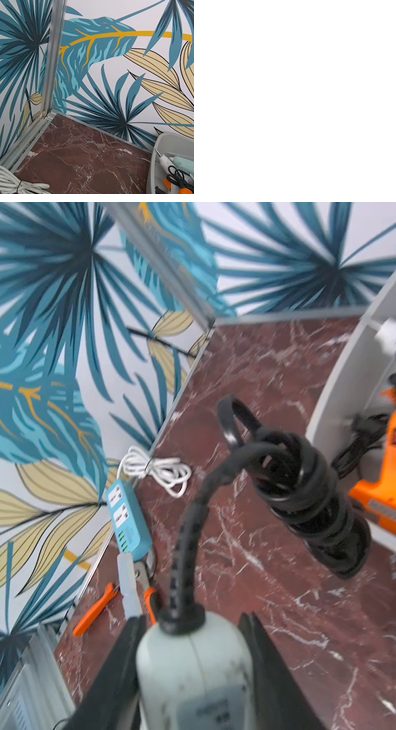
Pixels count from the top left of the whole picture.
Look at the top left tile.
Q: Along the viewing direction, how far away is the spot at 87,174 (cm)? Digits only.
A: 54.9
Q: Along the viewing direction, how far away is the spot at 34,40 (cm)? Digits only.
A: 51.6
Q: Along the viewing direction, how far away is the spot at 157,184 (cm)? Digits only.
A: 57.2
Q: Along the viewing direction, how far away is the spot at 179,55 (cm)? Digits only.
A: 57.3
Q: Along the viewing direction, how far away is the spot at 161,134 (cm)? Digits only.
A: 65.3
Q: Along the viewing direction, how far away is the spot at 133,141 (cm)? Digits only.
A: 74.0
